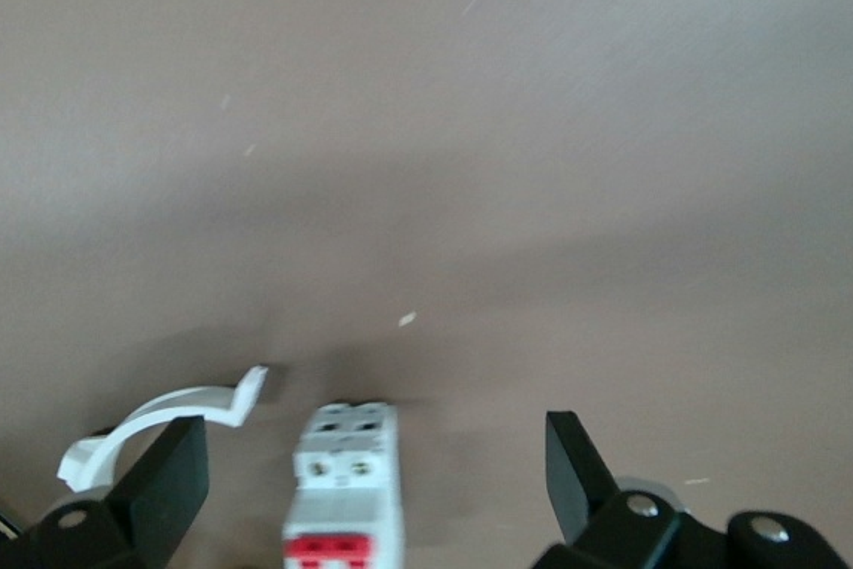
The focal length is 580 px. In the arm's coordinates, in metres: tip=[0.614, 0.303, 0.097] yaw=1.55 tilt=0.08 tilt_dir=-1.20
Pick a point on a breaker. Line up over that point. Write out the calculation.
Breaker: pixel (349, 489)
Where the gripper would land: (404, 312)
Error right in the image ~ -0.020 m
Error up in the image ~ -0.061 m
Image right, in the arm's axes = (cos(yaw), sin(yaw)) = (cos(1.55), sin(1.55)) = (0.021, 1.000)
Image up, in the arm's axes = (-sin(yaw), cos(yaw)) = (-1.000, 0.021)
Move = error right * image right + error up * image up = -0.020 * (0.021, 1.000) + (-0.061) * (-1.000, 0.021) = (0.061, -0.021) m
Goal = tip + move = (0.614, 0.303) + (0.061, -0.021) = (0.675, 0.282) m
Distance to move = sqrt(0.061**2 + (-0.021)**2) = 0.065 m
Lined up already (within 0.02 m)? 0.065 >= 0.02, so no
